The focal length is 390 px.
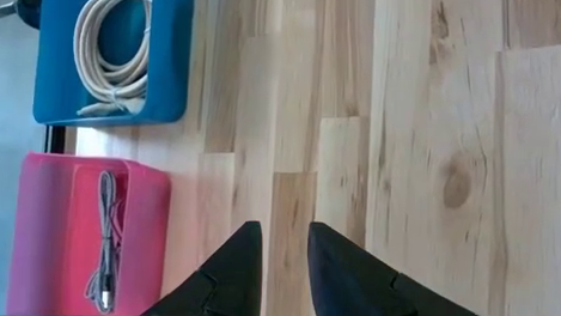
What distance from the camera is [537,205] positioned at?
0.28 metres

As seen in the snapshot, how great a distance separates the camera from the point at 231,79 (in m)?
0.40

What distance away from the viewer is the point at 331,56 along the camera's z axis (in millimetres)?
356

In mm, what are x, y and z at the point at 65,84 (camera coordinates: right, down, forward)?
(-267, -91, 462)

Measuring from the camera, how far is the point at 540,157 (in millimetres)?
280

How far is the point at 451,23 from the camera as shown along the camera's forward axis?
0.32 m

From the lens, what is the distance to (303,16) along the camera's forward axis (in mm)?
373

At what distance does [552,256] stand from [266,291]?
22.1cm

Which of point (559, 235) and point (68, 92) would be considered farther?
point (68, 92)

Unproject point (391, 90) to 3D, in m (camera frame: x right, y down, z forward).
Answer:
(0.090, -0.055, 0.330)

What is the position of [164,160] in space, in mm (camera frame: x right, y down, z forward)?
(-131, 3, 427)

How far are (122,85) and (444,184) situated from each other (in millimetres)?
357

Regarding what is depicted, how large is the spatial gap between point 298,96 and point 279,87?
0.89 inches

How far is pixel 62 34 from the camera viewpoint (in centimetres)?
46.9

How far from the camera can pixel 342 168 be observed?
33.9 centimetres

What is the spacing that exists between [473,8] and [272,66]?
0.17 m

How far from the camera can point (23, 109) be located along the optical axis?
2.04 meters

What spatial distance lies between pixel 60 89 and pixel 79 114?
56mm

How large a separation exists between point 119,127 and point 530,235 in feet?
1.40

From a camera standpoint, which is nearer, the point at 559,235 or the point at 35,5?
the point at 559,235

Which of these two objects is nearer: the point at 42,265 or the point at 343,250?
the point at 343,250

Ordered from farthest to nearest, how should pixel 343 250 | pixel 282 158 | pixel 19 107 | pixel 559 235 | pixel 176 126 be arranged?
pixel 19 107 → pixel 176 126 → pixel 282 158 → pixel 559 235 → pixel 343 250

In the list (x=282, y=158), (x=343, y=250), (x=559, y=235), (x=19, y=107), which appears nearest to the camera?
(x=343, y=250)
